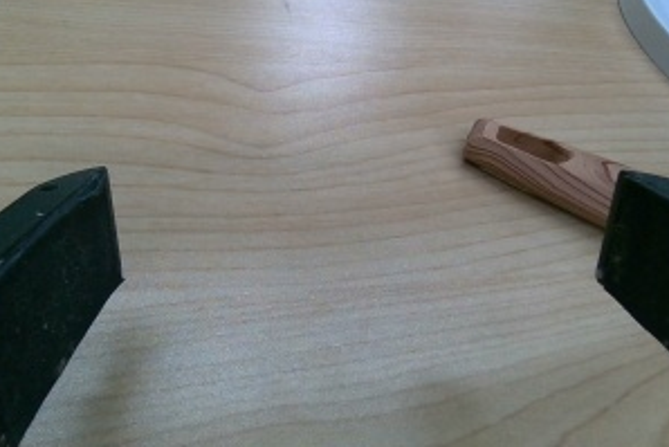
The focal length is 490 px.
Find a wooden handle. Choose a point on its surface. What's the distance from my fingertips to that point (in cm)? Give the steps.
Where the fingertips would meet: at (351, 205), depth ~ 11.2 cm
Wooden handle: at (553, 171), depth ~ 14.3 cm
Forward = object depth - fingertip depth = 14.3 - 11.2 = 3.1 cm
Right of the fingertips ~ 6.2 cm
Down from the fingertips ~ -0.8 cm
Straight-line distance = sqrt(forward**2 + right**2 + down**2) = sqrt(3.1**2 + 6.2**2 + (-0.8)**2) = 7.0 cm
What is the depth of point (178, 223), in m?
0.125
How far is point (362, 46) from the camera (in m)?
0.185
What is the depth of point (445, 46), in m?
0.194
